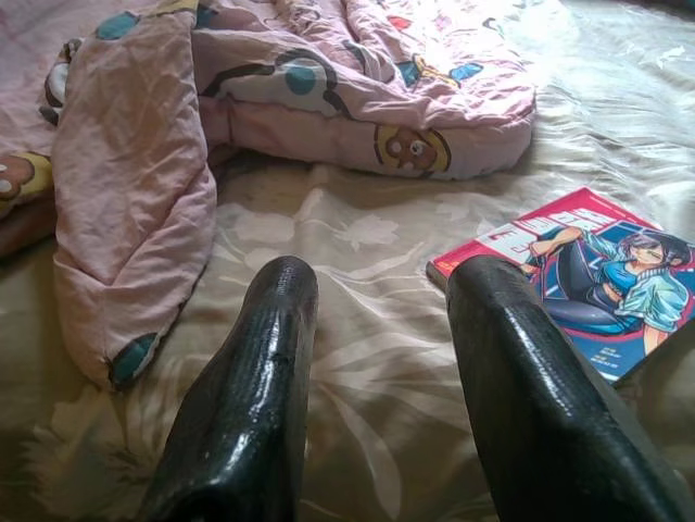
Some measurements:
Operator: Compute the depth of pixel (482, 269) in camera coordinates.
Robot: Roughly 9.3 centimeters from the viewpoint.
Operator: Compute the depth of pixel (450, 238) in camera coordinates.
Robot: Roughly 39.3 centimeters from the viewpoint.
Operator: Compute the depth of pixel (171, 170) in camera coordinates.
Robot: Roughly 33.7 centimeters from the viewpoint.
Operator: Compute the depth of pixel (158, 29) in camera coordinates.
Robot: Roughly 35.4 centimeters from the viewpoint.
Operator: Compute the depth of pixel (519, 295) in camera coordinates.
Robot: Roughly 7.9 centimeters from the viewpoint.
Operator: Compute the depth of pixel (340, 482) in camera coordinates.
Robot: Roughly 29.7 centimeters from the viewpoint.
